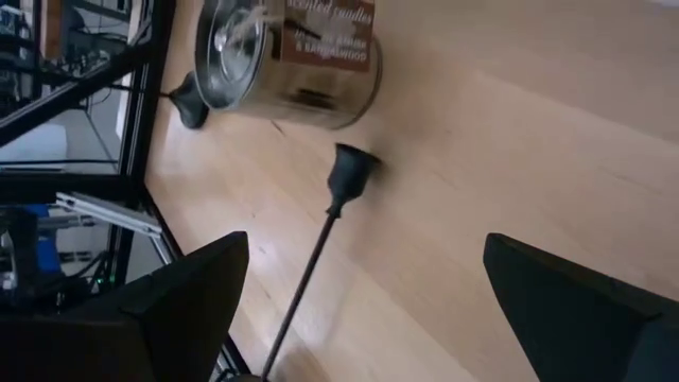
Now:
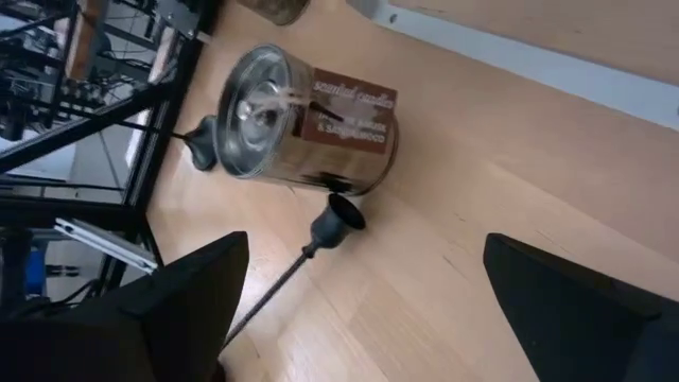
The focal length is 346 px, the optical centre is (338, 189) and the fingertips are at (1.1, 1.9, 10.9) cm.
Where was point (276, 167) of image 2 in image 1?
[258, 95]
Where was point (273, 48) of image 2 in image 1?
out of view
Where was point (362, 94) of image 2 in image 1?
[338, 9]
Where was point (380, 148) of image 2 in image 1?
[363, 66]
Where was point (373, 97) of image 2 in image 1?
[350, 11]
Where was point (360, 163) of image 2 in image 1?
[345, 87]
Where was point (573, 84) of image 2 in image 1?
out of view
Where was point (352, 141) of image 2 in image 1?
[334, 61]
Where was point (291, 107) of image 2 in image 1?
[266, 26]
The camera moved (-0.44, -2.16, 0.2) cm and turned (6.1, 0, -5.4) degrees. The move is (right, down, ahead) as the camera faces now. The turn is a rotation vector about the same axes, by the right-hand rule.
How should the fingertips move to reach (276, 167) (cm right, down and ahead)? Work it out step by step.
Match in image 1: (258, 95)
Lens distortion: small
Corrected for the turn = (258, 95) rotated by (-6.1, 0, 5.4) degrees = (267, 127)
Disparity in y = 127 − 167 = -40 px
Pixels from centre = 127 − 189 = -62 px
Depth = (focal length × move down − pixels from centre × move ahead) / disparity = (346 × (-2.16) − (-62) × 0.2) / (-40) = (-747.36 − (-12.4)) / (-40) = -734.96 / (-40) = 18.4 cm
Right of the camera = (x − centre x) × depth / focal length = (276 − 338) × 18.4 / 346 = -3.3 cm
Down from the camera = (y − centre y) × depth / focal length = (167 − 189) × 18.4 / 346 = -1.2 cm
Offset = (right, down, depth) − fingertips = (-3.3, -1.2, 18.4) − (1.1, 1.9, 10.9) = (-4.4, -3.1, 7.5) cm
Would the fingertips close on that exact spot? no
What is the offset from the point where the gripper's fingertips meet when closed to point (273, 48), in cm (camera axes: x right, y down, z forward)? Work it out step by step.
Match in image 1: out of view, so can't triangulate
Depth by eye ≈ 18.0 cm
Right of the camera = (x − centre x) × depth / focal length = (273 − 338) × 18.0 / 346 = -3.4 cm
Down from the camera = (y − centre y) × depth / focal length = (48 − 189) × 18.0 / 346 = -7.3 cm
Offset = (right, down, depth) − fingertips = (-3.4, -7.3, 18.0) − (1.1, 1.9, 10.9) = (-4.5, -9.2, 7.1) cm
Would the fingertips close on that exact spot? no
